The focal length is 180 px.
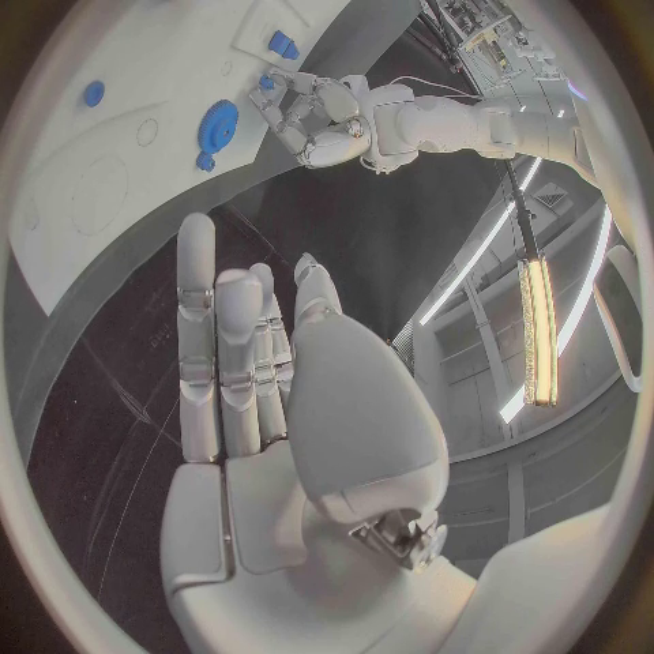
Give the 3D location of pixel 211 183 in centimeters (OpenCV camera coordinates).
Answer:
(-18.4, -19.4, 24.4)

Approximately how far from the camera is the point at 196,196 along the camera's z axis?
0.754 ft

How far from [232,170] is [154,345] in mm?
602

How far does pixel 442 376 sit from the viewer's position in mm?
2231

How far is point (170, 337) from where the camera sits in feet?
1.907

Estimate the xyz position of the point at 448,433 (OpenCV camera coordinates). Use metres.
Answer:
(1.612, 1.086, 1.837)

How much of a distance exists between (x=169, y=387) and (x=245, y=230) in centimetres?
69.4

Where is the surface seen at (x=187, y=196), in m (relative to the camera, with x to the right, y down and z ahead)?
(-0.199, -0.155, 0.207)

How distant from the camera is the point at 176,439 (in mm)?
529

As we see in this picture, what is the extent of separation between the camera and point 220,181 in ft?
0.862

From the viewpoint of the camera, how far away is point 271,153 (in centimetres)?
35.7

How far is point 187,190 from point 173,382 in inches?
23.84

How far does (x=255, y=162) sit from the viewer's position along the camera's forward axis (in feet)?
1.075

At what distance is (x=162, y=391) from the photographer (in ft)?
1.698

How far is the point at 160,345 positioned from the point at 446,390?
2984 mm

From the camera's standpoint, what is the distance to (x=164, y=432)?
49.5 cm
